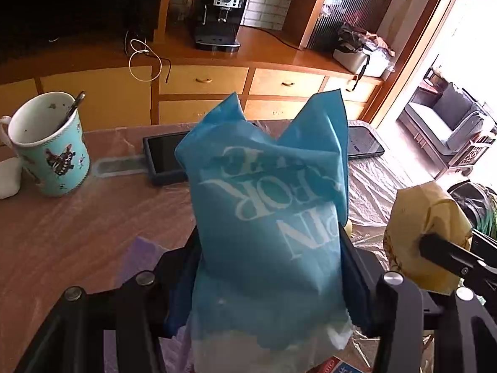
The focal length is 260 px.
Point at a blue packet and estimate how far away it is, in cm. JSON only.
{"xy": [266, 212], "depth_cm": 8.9}
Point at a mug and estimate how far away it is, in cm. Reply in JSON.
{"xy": [49, 145], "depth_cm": 17.1}
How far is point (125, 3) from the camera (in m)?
0.862
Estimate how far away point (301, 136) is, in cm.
11.0
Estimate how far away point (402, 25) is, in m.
1.337
